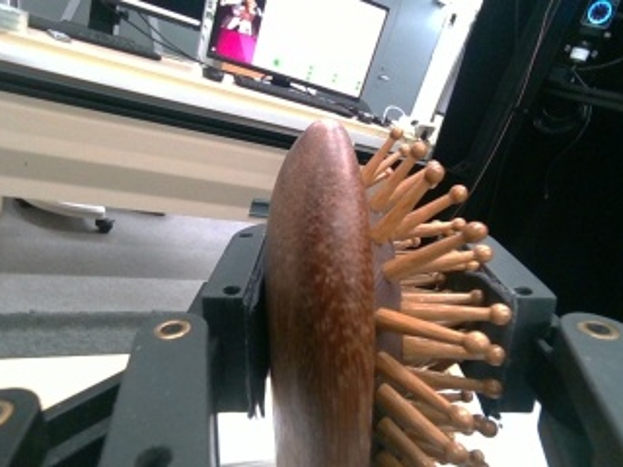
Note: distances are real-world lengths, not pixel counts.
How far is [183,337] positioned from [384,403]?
0.040m

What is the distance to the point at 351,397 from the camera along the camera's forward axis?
67mm

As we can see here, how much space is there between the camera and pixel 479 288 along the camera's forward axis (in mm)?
90

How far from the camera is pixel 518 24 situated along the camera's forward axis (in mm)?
1153

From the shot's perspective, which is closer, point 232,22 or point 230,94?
point 230,94

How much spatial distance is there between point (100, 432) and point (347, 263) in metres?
0.047

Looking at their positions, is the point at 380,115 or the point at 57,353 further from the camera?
the point at 380,115

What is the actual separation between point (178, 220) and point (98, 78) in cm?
105.3

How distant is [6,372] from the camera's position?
33.1cm

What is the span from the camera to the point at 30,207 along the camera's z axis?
1.752 metres

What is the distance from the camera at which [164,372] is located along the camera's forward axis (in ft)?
0.205

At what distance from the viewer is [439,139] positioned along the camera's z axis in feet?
4.224

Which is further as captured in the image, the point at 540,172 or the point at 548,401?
the point at 540,172

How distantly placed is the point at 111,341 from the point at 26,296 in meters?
0.313

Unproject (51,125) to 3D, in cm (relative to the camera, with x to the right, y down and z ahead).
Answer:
(-68.1, -28.3, 110.8)

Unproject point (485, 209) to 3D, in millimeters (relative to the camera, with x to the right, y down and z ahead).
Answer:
(551, -77, 1329)

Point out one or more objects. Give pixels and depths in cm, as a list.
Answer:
- round-tipped wooden bristles [439,312]: 9.0 cm

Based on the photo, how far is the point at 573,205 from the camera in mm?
1234
